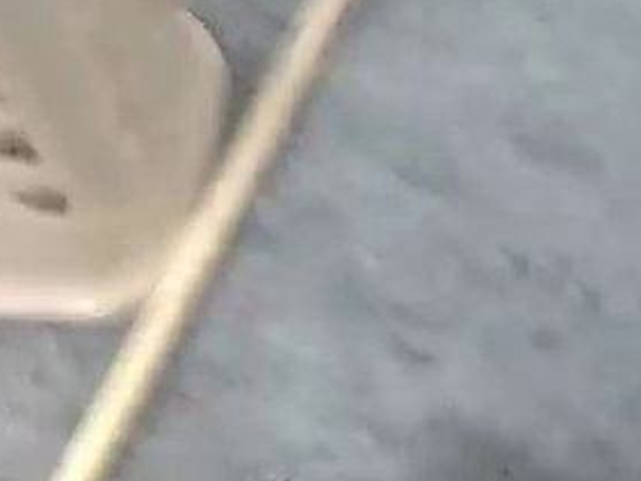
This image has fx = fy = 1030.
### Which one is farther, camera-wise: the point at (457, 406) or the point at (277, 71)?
point at (277, 71)

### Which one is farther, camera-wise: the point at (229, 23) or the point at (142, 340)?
point at (229, 23)

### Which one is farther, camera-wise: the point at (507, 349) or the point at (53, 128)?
point at (507, 349)

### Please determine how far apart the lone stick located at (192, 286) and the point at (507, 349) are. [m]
0.060

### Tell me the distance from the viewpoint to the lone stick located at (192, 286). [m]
0.195

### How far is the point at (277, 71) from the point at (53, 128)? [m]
0.070

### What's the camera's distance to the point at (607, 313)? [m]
0.179

